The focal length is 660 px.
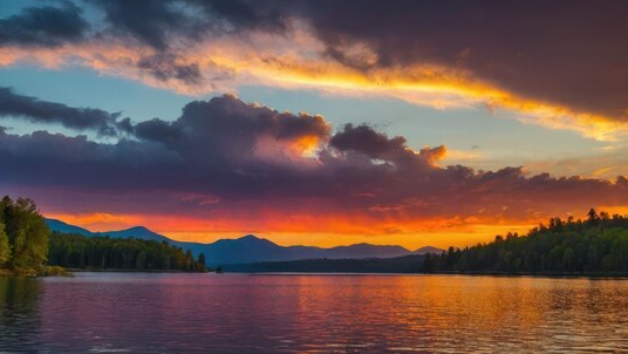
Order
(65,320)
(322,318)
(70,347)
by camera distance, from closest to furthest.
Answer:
(70,347), (65,320), (322,318)

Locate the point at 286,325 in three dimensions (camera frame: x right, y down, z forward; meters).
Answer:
(-2.59, 13.95, 61.52)

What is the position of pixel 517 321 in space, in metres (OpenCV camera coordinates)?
(20.78, 14.82, 67.49)

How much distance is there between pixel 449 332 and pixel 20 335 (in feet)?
113

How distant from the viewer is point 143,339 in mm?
48079

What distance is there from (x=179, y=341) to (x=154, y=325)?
1309 cm

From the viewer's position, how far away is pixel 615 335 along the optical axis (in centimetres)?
5520

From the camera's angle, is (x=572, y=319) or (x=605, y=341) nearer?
(x=605, y=341)

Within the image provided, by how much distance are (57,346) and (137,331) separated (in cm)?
1127

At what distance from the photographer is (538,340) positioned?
50959mm

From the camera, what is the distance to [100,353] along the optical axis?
4001 centimetres

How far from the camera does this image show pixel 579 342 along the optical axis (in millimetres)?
49961

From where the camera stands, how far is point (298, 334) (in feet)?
176

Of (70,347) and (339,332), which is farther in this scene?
(339,332)

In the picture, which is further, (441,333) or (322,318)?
(322,318)

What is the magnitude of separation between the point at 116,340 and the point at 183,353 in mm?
8384

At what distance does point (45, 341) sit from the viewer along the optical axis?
44.8 m

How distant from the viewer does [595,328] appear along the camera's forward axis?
61.1m

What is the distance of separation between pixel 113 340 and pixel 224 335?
876 centimetres

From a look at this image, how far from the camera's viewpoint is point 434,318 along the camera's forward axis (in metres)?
71.9

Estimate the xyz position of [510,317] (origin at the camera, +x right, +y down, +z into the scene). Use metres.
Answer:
(21.91, 15.66, 73.70)

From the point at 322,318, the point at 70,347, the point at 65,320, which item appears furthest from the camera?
the point at 322,318

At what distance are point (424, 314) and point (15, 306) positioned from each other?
47.4m
